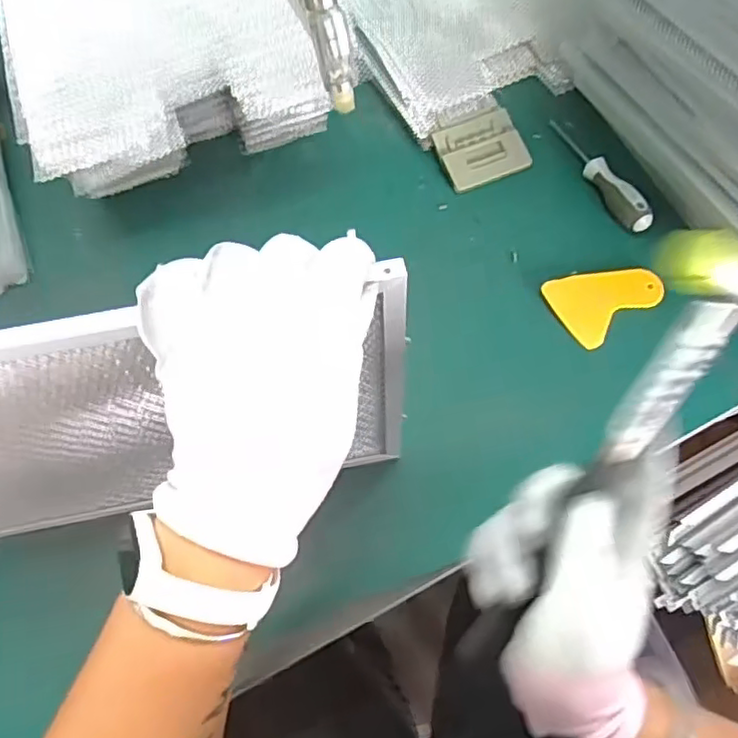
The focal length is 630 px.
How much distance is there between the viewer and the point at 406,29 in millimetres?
672

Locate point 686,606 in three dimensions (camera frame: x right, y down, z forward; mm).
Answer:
(328, 246, 652)

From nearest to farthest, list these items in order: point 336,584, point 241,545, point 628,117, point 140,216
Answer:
1. point 241,545
2. point 336,584
3. point 628,117
4. point 140,216

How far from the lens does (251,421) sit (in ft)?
0.897

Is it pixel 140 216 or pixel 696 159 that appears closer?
pixel 696 159

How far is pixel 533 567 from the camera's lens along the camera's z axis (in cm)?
30.7

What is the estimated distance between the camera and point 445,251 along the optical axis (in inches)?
23.55

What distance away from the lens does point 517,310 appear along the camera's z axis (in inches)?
22.50

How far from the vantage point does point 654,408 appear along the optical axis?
305 millimetres

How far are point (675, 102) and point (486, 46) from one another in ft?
0.782

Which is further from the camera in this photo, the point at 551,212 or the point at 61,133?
the point at 551,212

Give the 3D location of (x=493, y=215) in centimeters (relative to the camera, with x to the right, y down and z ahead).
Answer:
(12.1, -14.9, 61.4)

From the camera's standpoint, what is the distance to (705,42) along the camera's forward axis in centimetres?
45.1

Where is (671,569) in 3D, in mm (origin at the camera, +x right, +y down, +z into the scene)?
(313, 207, 652)

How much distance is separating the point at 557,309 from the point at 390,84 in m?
0.289

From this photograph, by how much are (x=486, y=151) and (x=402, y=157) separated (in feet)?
0.276

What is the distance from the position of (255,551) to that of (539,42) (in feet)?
2.051

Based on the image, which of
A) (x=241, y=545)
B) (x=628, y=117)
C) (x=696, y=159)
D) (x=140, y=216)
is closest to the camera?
(x=241, y=545)

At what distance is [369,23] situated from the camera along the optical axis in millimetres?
669

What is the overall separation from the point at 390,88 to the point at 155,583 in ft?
1.792

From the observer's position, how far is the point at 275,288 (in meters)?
0.267

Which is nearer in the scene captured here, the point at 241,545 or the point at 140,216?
the point at 241,545

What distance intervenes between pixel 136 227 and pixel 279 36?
0.231m
